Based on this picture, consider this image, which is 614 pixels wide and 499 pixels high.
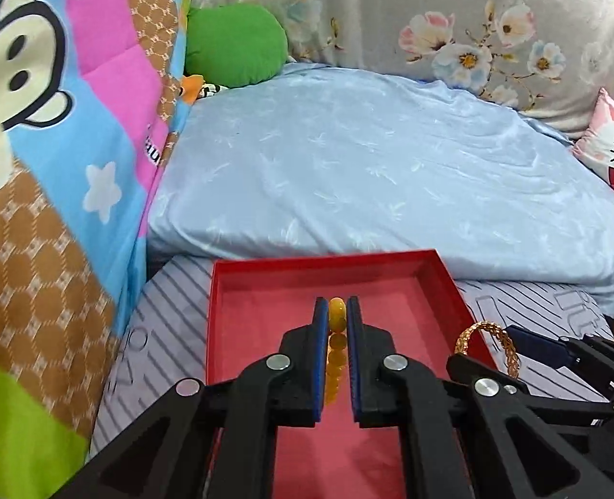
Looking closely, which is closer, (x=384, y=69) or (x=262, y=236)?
(x=262, y=236)

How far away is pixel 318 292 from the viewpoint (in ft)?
1.053

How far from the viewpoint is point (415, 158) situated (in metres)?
0.487

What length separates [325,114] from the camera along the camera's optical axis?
58.9 cm

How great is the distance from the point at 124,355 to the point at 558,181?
903 mm

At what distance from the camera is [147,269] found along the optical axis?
0.348 m

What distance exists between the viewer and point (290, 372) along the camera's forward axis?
79mm

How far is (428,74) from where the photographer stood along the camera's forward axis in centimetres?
84.1

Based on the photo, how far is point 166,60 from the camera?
13.81 inches

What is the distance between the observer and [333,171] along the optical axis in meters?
0.430

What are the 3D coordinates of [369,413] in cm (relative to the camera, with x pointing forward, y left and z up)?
(6.4, -1.4, -4.1)

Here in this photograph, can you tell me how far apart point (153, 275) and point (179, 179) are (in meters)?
0.138

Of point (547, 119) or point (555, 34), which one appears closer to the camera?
point (555, 34)

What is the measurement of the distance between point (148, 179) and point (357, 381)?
37.3 cm

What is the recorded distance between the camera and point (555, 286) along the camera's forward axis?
1.098ft

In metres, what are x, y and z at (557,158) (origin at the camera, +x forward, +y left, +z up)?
(0.655, -0.792, 0.279)

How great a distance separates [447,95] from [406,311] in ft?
2.733

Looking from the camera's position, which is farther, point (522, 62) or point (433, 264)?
point (522, 62)

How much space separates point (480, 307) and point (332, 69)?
2.853ft

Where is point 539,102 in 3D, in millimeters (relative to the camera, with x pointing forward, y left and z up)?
(774, -888, 558)

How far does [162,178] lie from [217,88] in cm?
42.9

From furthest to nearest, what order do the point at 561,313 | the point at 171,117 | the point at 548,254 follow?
1. the point at 171,117
2. the point at 548,254
3. the point at 561,313

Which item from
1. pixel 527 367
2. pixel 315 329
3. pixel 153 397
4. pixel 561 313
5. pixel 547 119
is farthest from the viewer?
pixel 547 119
